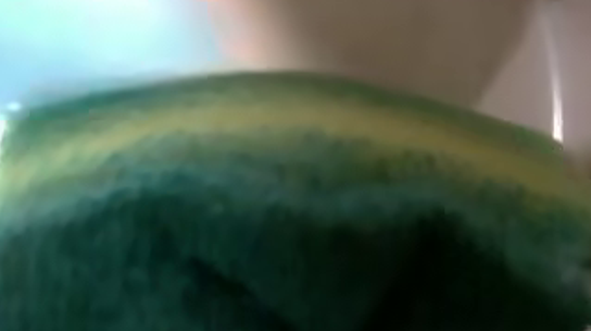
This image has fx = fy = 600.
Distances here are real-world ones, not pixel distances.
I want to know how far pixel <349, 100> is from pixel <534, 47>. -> 36 mm
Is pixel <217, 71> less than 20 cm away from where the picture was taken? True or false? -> true
